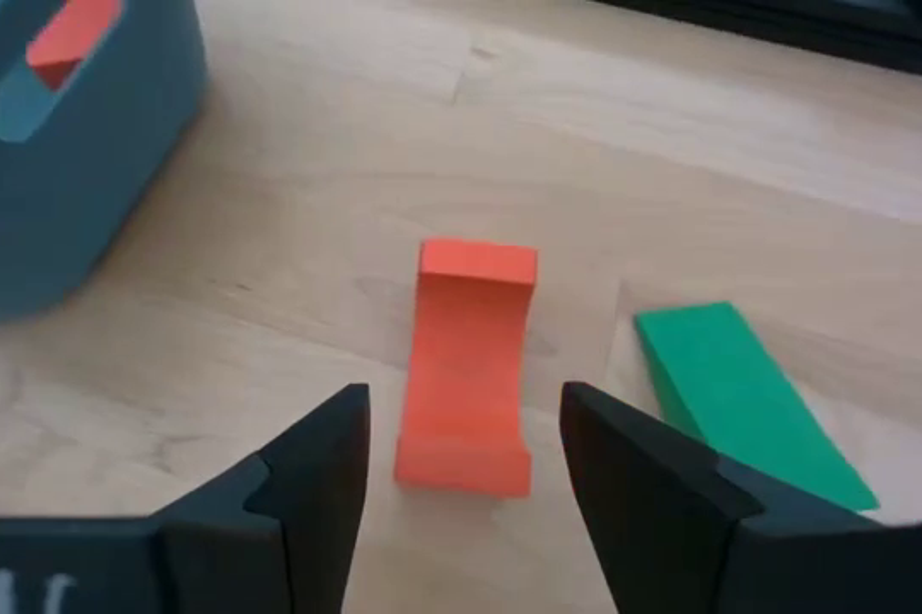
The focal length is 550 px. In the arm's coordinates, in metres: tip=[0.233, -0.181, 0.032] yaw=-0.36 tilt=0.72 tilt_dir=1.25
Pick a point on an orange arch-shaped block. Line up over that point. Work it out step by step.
Orange arch-shaped block: pixel (466, 362)
Going straight down, the gripper lands at: (455, 426)
Offset right in the picture ~ 0.003 m
Offset up in the picture ~ 0.017 m
Picture right, in the arm's axes = (cos(yaw), sin(yaw)) = (cos(-0.36), sin(-0.36)) = (0.936, -0.352)
Picture up, in the arm's axes = (-sin(yaw), cos(yaw)) = (0.352, 0.936)
Move = offset right * picture right + offset up * picture up = 0.003 * (0.936, -0.352) + 0.017 * (0.352, 0.936) = (0.009, 0.015) m
Target = tip + move = (0.233, -0.181) + (0.009, 0.015) = (0.242, -0.166) m
Length of the move = sqrt(0.009**2 + 0.015**2) = 0.017 m
Already lined up (within 0.02 m)? 0.017 < 0.02, so yes
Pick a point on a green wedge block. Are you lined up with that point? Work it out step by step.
Green wedge block: pixel (741, 401)
Going straight down, the gripper lands at: (455, 426)
Offset right in the picture ~ 0.071 m
Offset up in the picture ~ 0.007 m
Picture right, in the arm's axes = (cos(yaw), sin(yaw)) = (cos(-0.36), sin(-0.36)) = (0.936, -0.352)
Picture up, in the arm's axes = (-sin(yaw), cos(yaw)) = (0.352, 0.936)
Move = offset right * picture right + offset up * picture up = 0.071 * (0.936, -0.352) + 0.007 * (0.352, 0.936) = (0.069, -0.018) m
Target = tip + move = (0.233, -0.181) + (0.069, -0.018) = (0.302, -0.199) m
Length of the move = sqrt(0.069**2 + (-0.018)**2) = 0.071 m
Lined up (within 0.02 m)? 0.071 >= 0.02, so no
